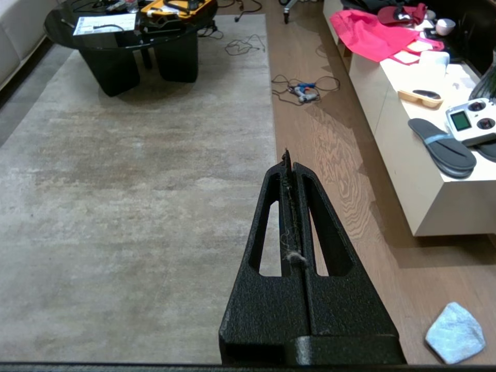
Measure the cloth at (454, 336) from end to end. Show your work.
Actual size: about 16.8 cm
Endpoints: (436, 355), (474, 317)
Apparent size = sqrt((474 - 436)^2 + (355 - 317)^2) = 54 px
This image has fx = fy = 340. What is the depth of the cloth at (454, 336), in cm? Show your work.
Depth = focal length * actual size / apparent size = 340 * 16.8 / 54 = 105.8 cm
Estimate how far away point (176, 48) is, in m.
1.883
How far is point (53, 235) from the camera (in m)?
1.327
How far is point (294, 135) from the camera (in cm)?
173.9
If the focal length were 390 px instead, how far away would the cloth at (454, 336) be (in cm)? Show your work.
Depth = focal length * actual size / apparent size = 390 * 16.8 / 54 = 121.3 cm
